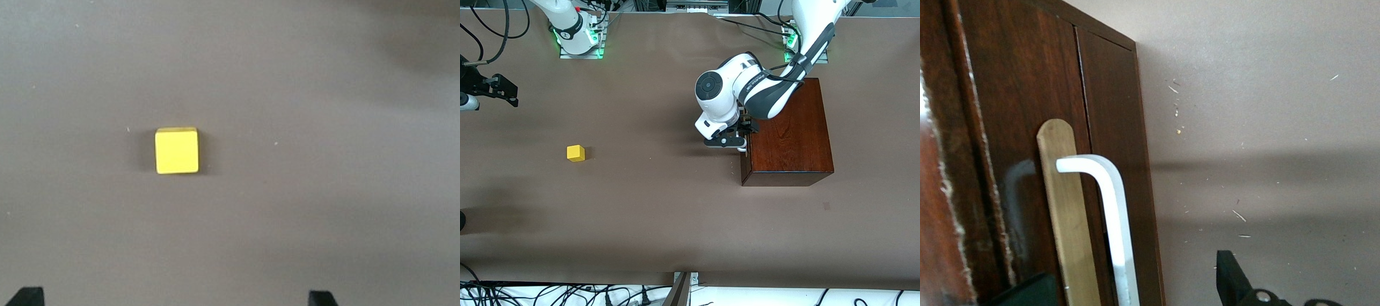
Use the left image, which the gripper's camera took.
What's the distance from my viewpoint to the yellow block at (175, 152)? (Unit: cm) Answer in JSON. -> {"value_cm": 53.2}
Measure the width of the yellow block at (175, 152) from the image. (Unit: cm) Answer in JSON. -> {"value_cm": 5.1}
